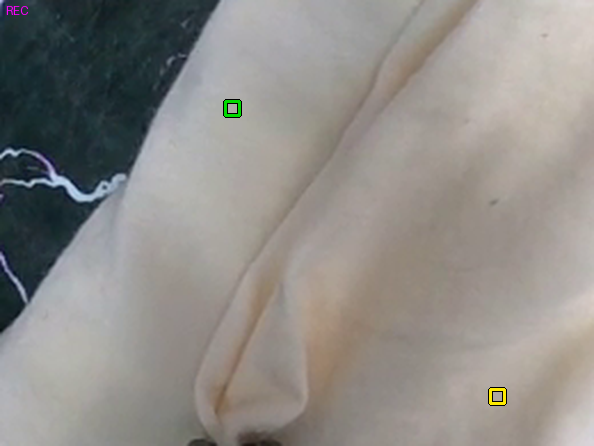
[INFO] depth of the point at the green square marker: 14 cm
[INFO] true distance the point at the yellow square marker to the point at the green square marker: 5 cm
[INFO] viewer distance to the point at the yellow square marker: 14 cm
